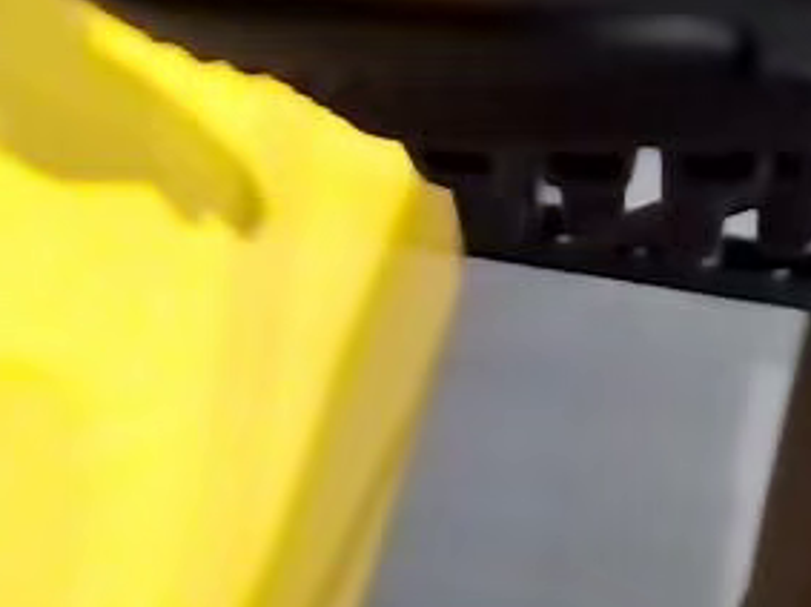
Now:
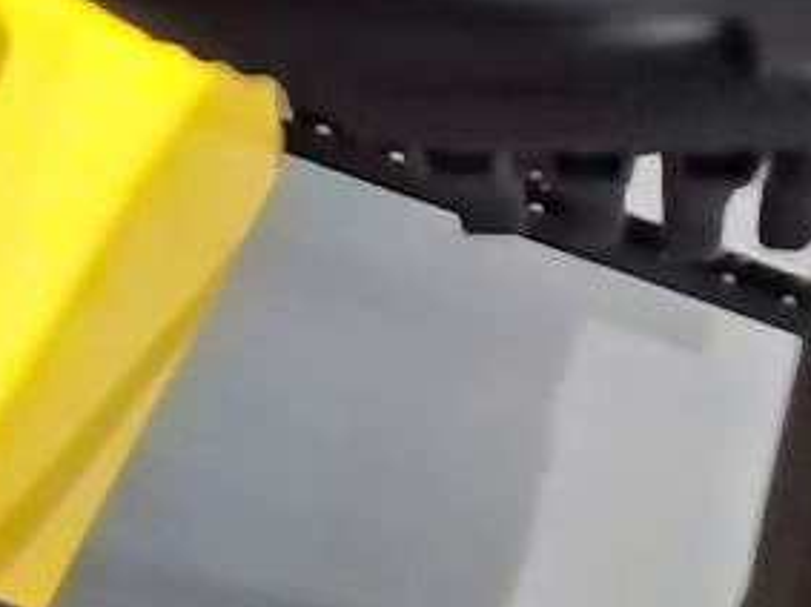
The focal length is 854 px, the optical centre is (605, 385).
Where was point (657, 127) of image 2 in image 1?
on the gripper
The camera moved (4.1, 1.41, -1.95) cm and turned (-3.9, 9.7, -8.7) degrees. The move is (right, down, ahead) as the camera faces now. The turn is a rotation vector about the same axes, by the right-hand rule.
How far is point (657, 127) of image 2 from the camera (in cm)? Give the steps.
Match in image 1: it moves with the camera, so can't triangulate
Estimated depth ≈ 5.9 cm
